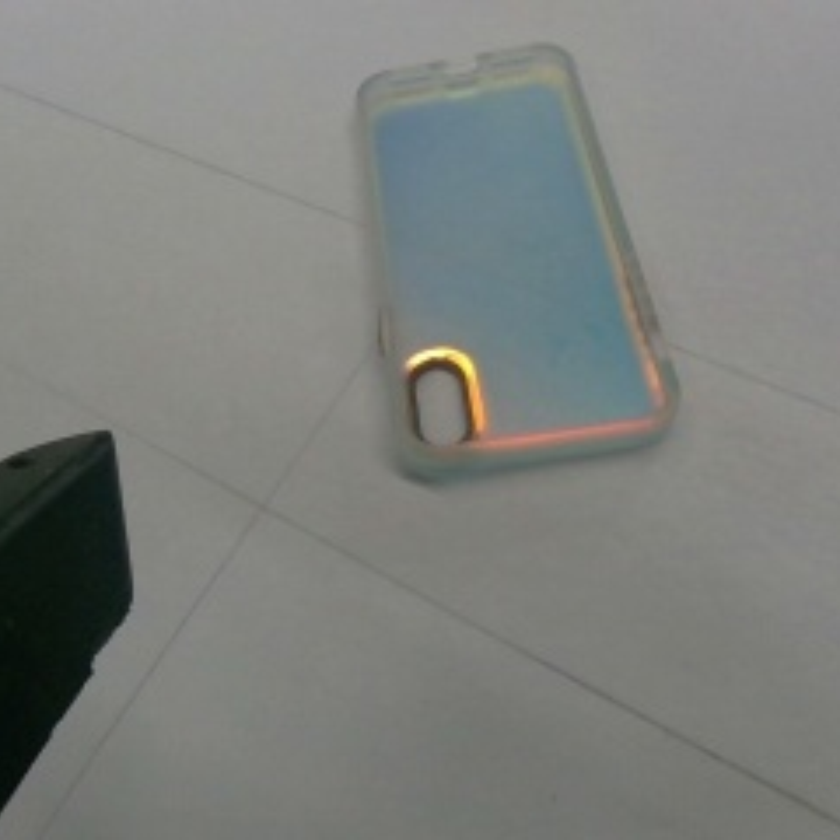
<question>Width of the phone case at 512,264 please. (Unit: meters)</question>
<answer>0.078 meters or so.</answer>
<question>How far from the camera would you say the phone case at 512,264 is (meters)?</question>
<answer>Close to 0.230 meters.</answer>
